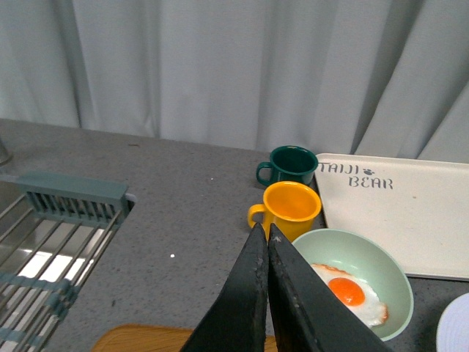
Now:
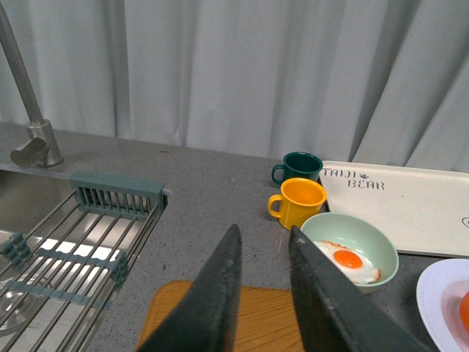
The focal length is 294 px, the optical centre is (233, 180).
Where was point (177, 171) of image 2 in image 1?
[146, 170]
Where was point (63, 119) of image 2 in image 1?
[17, 107]
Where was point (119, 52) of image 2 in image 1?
[70, 25]
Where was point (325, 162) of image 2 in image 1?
[321, 155]
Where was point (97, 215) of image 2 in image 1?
[53, 223]
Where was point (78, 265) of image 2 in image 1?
[22, 289]
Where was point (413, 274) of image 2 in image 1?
[429, 306]
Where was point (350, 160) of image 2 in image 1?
[352, 152]
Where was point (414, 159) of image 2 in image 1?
[429, 150]
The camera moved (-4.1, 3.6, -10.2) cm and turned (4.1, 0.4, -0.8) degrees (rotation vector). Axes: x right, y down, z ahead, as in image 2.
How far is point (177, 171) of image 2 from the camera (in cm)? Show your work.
Same point in image 1: (146, 170)
Lens distortion: small
Corrected for the turn = (146, 170) rotated by (-4.1, -0.4, 0.8) degrees = (144, 190)
Disparity in x = 144 - 177 = -33 px
Pixels from centre = 144 - 233 = -89 px
Depth = (focal length * move right - pixels from centre * move ahead) / disparity = (294 * (-4.1) - (-89) * (-10.2)) / (-33) = (-1205.4 - 907.8) / (-33) = -2113.2 / (-33) = 64.0 cm
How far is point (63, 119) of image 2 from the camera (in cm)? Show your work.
Same point in image 1: (17, 107)
Lens distortion: small
Corrected for the turn = (17, 107) rotated by (-4.1, -0.4, 0.8) degrees = (18, 126)
Disparity in x = 18 - 63 = -45 px
Pixels from centre = 18 - 233 = -215 px
Depth = (focal length * move right - pixels from centre * move ahead) / disparity = (294 * (-4.1) - (-215) * (-10.2)) / (-45) = (-1205.4 - 2193) / (-45) = -3398.4 / (-45) = 75.5 cm
